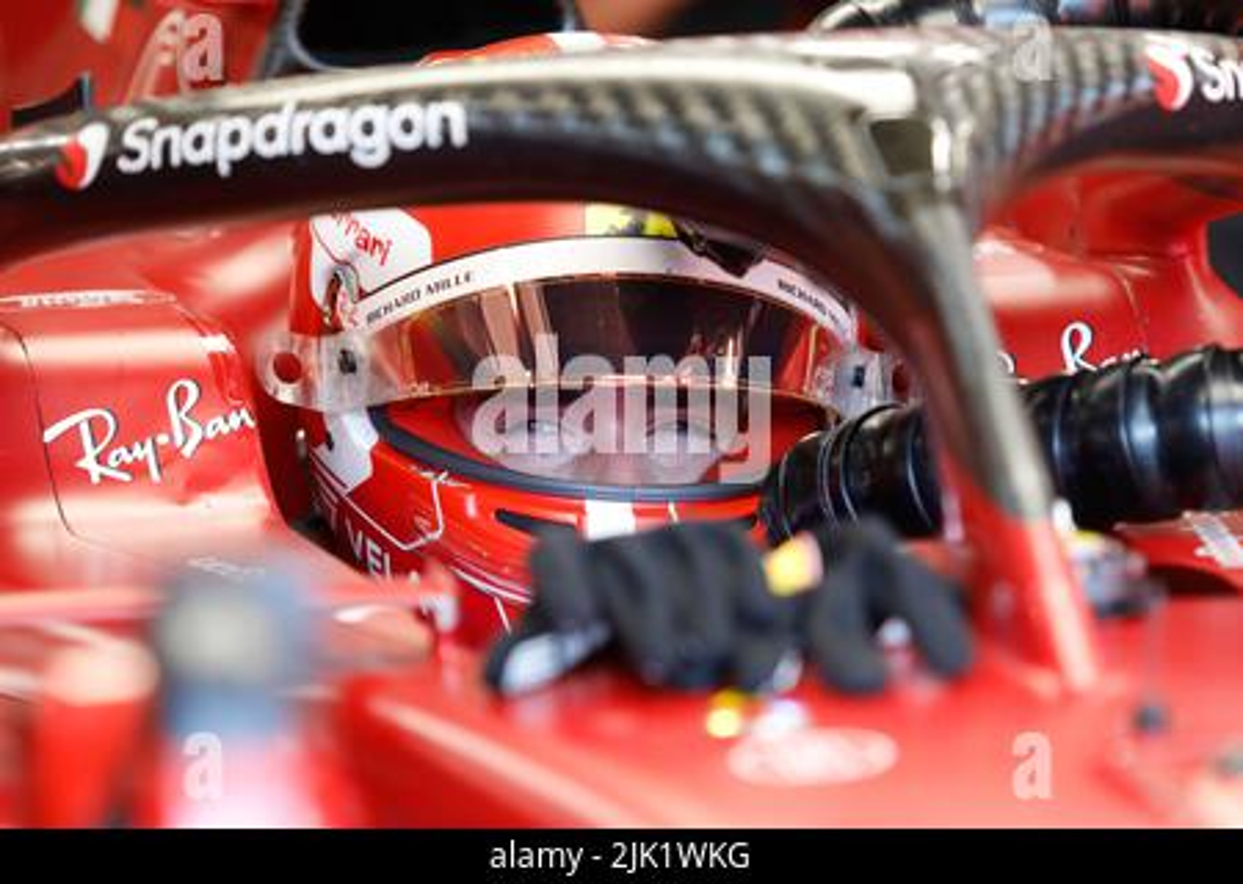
- depth reading for the red racing helmet @ (545, 379): 1198 millimetres
- width of the red racing helmet @ (545, 379): 243 millimetres
